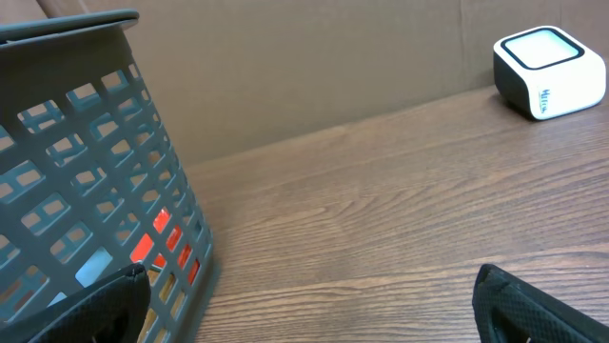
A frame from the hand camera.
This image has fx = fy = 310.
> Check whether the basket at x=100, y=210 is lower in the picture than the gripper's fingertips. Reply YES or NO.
NO
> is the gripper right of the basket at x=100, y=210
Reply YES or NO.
YES
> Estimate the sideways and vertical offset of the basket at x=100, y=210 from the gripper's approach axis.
left by 138 mm, then down by 41 mm
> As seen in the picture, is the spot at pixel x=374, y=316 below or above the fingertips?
below
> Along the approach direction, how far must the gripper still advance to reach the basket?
roughly 103 mm
